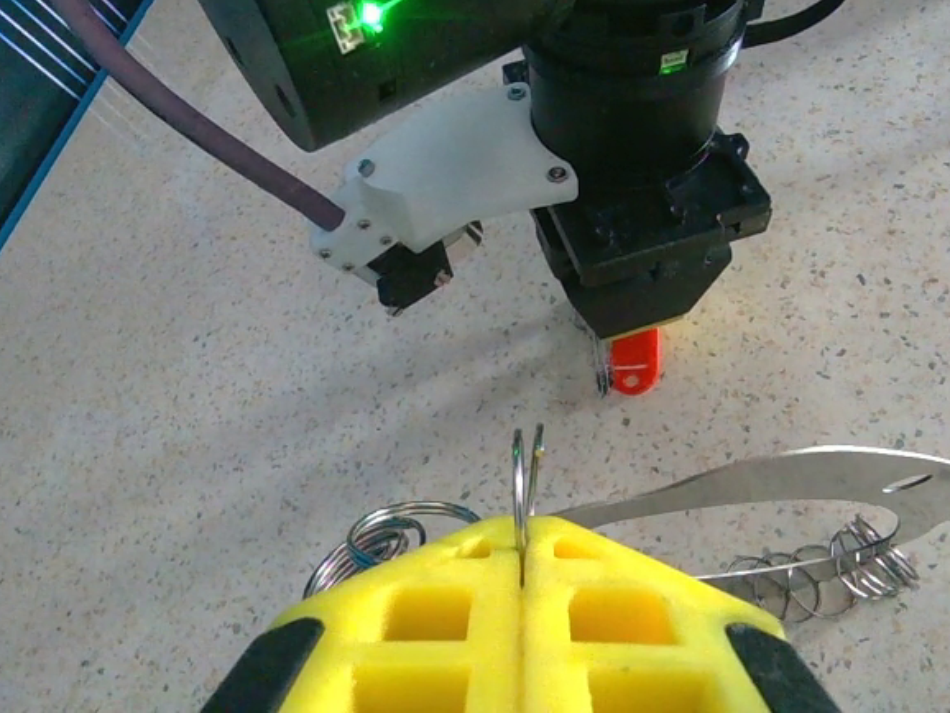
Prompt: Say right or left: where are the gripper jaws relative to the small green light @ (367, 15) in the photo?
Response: Right

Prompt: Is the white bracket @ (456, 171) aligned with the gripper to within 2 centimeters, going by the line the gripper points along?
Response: No

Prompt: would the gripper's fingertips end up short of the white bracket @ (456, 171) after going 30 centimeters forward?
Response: No

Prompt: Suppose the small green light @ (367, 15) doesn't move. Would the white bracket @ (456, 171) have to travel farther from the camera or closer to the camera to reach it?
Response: Closer

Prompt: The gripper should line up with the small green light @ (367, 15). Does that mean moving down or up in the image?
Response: Up

